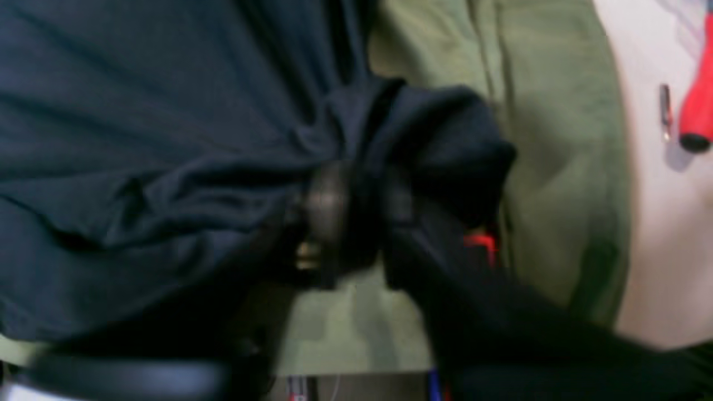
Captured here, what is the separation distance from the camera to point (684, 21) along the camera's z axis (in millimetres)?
160

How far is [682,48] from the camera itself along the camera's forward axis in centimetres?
15.9
